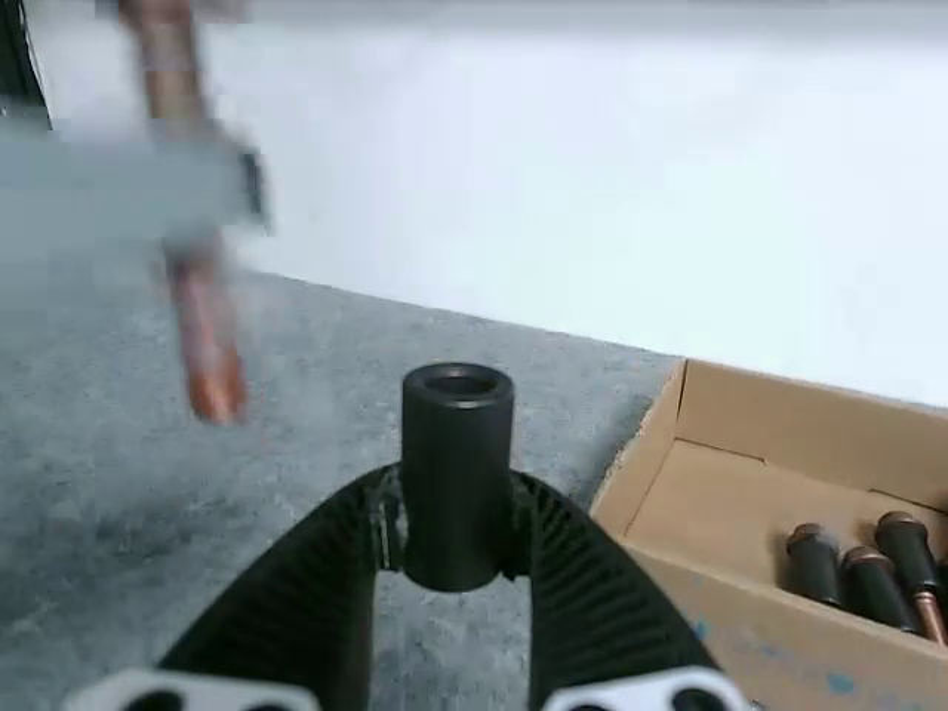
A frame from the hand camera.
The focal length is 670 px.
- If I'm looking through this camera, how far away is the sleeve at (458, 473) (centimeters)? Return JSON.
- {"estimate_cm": 10.4}
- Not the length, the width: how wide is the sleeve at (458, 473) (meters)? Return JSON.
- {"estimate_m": 0.018}
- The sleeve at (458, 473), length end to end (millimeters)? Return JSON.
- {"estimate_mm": 38}
